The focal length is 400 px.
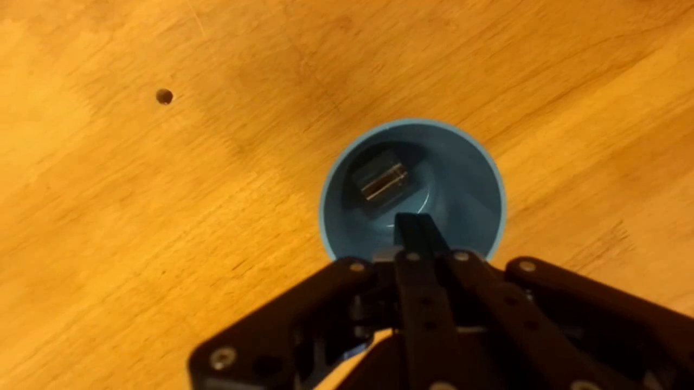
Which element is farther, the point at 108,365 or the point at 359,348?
the point at 108,365

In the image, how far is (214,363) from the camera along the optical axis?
0.08m

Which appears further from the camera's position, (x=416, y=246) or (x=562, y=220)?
(x=562, y=220)

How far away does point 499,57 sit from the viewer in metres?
0.24

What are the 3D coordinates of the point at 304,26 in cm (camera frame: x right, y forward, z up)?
(-2.6, 23.6, 10.1)

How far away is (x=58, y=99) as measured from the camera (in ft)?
0.79

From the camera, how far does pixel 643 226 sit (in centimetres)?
25.9

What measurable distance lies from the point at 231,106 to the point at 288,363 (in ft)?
0.63

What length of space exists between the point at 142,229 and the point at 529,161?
0.25m

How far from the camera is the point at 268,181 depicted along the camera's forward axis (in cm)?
25.2

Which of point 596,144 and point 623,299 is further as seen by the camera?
point 596,144

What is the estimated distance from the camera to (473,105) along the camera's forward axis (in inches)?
9.64

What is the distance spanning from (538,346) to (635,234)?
0.764 feet

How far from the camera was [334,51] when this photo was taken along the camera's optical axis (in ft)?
0.78

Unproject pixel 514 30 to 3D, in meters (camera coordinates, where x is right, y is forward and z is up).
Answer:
(0.099, 0.238, 0.099)

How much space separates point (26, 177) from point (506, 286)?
0.938 feet

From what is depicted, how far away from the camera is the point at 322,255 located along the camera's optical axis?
0.26 m

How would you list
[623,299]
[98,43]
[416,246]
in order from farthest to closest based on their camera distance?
[98,43]
[416,246]
[623,299]

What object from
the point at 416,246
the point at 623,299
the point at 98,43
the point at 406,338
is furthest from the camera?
the point at 98,43

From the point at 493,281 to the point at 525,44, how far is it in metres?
0.19

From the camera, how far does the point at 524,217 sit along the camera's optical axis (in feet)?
0.84

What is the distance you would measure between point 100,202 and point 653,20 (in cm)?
35.6

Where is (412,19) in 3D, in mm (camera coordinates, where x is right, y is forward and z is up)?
(38, 236, 105)
